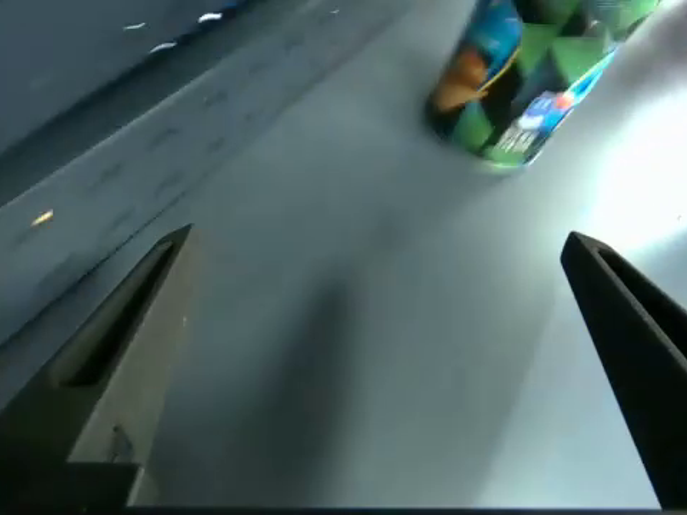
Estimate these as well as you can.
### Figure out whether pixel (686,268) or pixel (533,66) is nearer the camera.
pixel (533,66)

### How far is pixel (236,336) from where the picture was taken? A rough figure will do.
17 centimeters

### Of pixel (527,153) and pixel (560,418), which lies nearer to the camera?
pixel (560,418)

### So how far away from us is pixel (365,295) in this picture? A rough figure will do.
19 centimeters

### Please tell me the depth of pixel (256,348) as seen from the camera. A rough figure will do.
17 centimeters

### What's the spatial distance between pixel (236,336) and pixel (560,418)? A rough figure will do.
12 centimeters

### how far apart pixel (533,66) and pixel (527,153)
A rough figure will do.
5 centimeters

